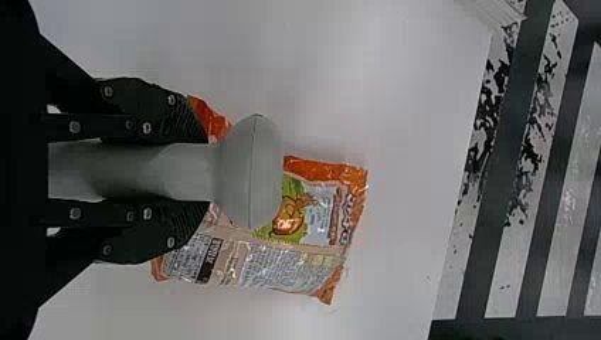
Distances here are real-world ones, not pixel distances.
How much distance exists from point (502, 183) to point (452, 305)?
2.728 feet

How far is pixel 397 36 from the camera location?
429 mm

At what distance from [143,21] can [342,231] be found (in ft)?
0.92

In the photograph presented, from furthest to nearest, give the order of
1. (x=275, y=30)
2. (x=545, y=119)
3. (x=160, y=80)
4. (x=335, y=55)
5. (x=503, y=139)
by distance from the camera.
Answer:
(x=545, y=119) > (x=503, y=139) > (x=335, y=55) > (x=275, y=30) > (x=160, y=80)

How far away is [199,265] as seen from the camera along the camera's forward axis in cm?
25.5

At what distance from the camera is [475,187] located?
71.88 inches

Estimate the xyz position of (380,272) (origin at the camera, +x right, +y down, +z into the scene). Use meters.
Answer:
(0.110, 0.152, 0.449)

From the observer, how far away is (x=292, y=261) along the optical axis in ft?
0.96

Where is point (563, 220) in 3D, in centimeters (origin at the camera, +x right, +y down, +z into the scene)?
(207.8, 41.6, 245.6)

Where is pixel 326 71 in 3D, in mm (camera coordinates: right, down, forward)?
(26, -119, 376)

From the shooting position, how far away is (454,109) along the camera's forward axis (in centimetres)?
50.1

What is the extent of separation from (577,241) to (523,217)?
0.97 metres

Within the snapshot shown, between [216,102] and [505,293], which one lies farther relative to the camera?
[505,293]

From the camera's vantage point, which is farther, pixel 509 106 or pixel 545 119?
pixel 545 119

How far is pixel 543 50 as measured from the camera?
2.08 metres

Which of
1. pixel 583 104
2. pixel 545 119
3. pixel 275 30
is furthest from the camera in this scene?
pixel 583 104

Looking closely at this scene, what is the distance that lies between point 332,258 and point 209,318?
0.15 meters

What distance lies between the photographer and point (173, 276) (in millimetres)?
252

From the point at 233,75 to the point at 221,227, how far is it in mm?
159

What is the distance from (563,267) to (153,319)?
3.25 meters

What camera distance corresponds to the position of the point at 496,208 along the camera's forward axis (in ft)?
6.43

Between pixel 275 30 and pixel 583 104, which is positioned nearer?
pixel 275 30

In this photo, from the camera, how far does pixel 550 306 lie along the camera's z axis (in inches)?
97.32
